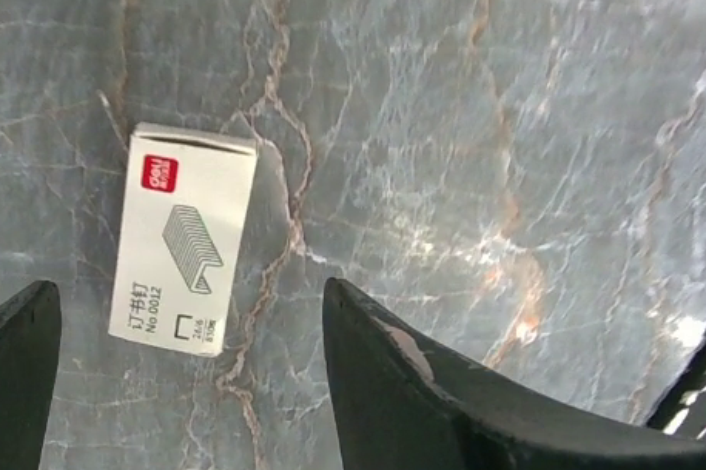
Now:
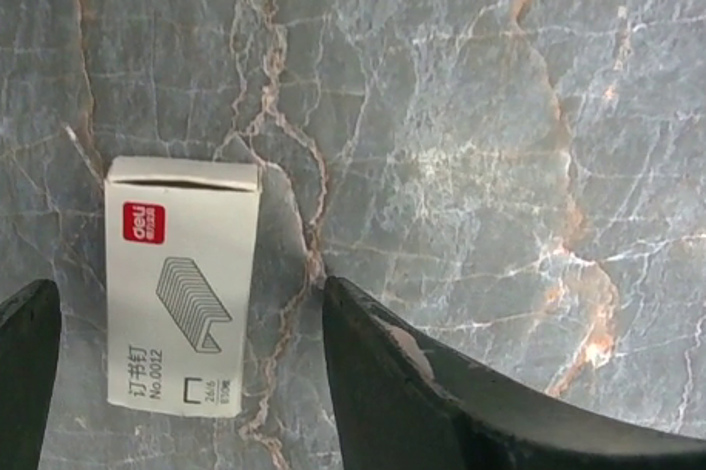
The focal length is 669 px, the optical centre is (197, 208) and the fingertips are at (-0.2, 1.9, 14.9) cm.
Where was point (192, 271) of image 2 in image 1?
[194, 218]
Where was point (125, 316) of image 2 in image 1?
[133, 256]
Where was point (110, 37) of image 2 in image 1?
[146, 23]
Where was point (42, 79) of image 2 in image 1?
[86, 52]
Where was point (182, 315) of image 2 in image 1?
[182, 257]
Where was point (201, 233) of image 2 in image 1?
[206, 186]
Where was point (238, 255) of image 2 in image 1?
[235, 208]
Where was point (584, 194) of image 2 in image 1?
[520, 190]
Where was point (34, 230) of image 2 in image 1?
[61, 181]
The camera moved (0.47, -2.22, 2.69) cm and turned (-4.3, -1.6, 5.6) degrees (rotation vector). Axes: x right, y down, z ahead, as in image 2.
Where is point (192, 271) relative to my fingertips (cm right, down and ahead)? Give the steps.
Match in image 1: (194, 218)
Lens distortion: small
Without the rotation = (194, 218) rotated by (4.3, 1.6, -5.6) degrees = (211, 167)
Disparity in y = 167 - 271 = -104 px
Pixels from centre = 167 - 208 = -41 px
Depth = (focal length * move down - pixels from centre * move ahead) / disparity = (669 * (-2.22) - (-41) * 2.69) / (-104) = (-1485.18 - (-110.29)) / (-104) = -1374.89 / (-104) = 13.2 cm
Right of the camera = (x - centre x) * depth / focal length = (192 - 197) * 13.2 / 669 = -0.1 cm
Down from the camera = (y - centre y) * depth / focal length = (271 - 208) * 13.2 / 669 = 1.2 cm
From the fingertips = (right, down, depth) - fingertips = (-0.1, 1.2, 13.2) - (-0.2, 1.9, 14.9) = (0.1, -0.7, -1.7) cm
Between the fingers? maybe
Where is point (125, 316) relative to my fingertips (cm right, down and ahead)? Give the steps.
Match in image 1: (133, 256)
Lens distortion: small
Without the rotation = (133, 256) rotated by (4.3, 1.6, -5.6) degrees = (154, 211)
Disparity in y = 211 - 316 = -105 px
Pixels from centre = 211 - 208 = 3 px
Depth = (focal length * move down - pixels from centre * move ahead) / disparity = (669 * (-2.22) - 3 * 2.69) / (-105) = (-1485.18 - 8.07) / (-105) = -1493.25 / (-105) = 14.2 cm
Right of the camera = (x - centre x) * depth / focal length = (125 - 197) * 14.2 / 669 = -1.5 cm
Down from the camera = (y - centre y) * depth / focal length = (316 - 208) * 14.2 / 669 = 2.3 cm
From the fingertips = (right, down, depth) - fingertips = (-1.5, 2.3, 14.2) - (-0.2, 1.9, 14.9) = (-1.3, 0.4, -0.7) cm
Between the fingers? yes
